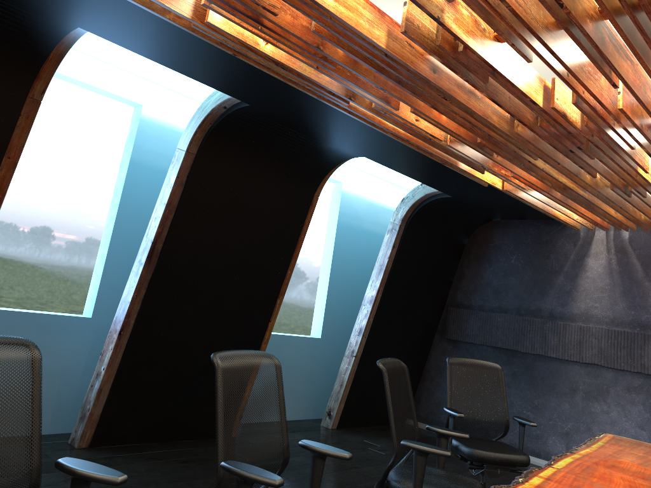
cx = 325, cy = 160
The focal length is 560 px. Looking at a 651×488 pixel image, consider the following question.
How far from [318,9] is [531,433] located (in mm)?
6502

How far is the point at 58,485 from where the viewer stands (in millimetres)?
3968

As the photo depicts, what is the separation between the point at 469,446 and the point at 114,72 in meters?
4.84

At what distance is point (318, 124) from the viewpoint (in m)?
4.93

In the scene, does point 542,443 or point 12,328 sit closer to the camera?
point 12,328

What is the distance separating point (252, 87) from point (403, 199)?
360cm

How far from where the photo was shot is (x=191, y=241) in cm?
518

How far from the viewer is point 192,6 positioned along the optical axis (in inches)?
121

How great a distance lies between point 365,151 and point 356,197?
3008mm

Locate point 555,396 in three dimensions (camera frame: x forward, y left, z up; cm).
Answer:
(695, -287, -294)

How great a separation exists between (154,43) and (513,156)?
9.65 feet

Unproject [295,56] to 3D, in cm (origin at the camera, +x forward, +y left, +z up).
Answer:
(335, 18, 62)

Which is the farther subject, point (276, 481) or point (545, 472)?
point (545, 472)

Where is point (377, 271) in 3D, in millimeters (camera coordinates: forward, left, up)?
(7287, -686, -1446)

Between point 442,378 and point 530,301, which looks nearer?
point 530,301

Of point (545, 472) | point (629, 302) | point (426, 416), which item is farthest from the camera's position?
point (426, 416)

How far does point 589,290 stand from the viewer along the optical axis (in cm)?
703

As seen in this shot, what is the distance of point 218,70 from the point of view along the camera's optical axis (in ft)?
13.3

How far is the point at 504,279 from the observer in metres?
7.81

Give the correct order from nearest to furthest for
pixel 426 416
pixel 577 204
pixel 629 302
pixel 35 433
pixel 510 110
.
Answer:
pixel 35 433 → pixel 510 110 → pixel 577 204 → pixel 629 302 → pixel 426 416

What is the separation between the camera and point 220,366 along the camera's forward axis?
2611 millimetres

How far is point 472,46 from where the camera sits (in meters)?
2.91

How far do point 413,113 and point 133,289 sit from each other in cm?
291
